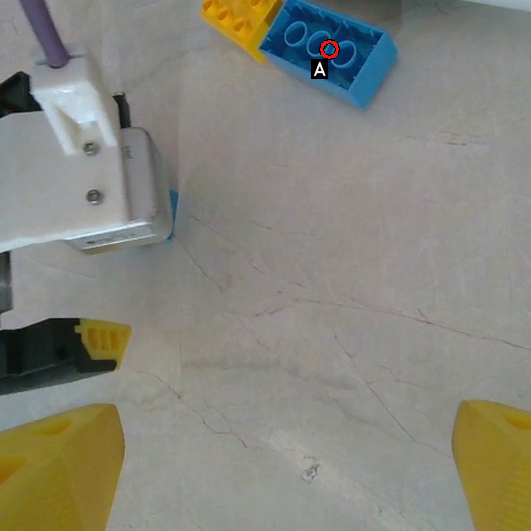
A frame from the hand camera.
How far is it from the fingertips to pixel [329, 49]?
18.4 cm
